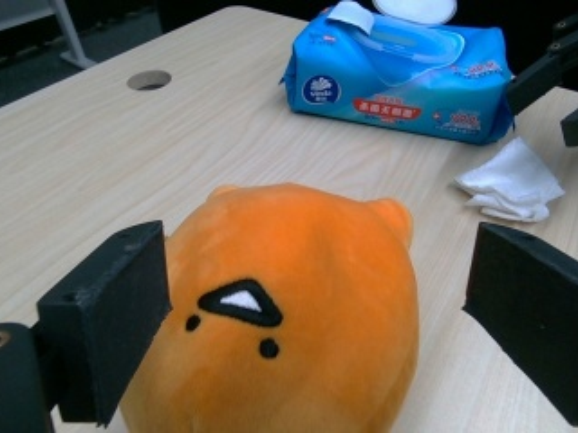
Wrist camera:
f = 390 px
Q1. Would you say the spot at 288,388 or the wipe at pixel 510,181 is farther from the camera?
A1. the wipe at pixel 510,181

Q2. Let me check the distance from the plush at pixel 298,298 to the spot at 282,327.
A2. 0.011 meters

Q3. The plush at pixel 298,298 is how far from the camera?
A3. 0.129 meters

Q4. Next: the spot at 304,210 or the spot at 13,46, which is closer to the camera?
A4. the spot at 304,210

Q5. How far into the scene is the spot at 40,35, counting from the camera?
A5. 1.947 meters

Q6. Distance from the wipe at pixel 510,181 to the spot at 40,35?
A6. 2.354 meters

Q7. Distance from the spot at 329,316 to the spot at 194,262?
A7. 0.049 meters

